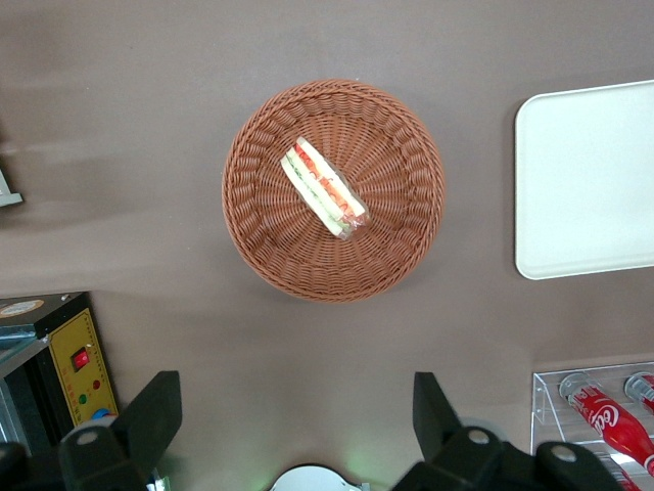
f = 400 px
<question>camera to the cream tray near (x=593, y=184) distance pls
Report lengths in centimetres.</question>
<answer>56.9</answer>
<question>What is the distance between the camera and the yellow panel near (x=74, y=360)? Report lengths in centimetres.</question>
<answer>56.4</answer>
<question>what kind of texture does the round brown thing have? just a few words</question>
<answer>a woven wicker texture</answer>
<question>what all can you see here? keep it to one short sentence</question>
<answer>there's a wrapped sandwich in a round basket, a white tray, red bottles in a clear bin, a black and yellow machine, and black gripper parts on a grey surface.</answer>
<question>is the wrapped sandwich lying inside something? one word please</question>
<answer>yes</answer>
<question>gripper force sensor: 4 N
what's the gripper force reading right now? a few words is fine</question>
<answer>it's 4 N</answer>
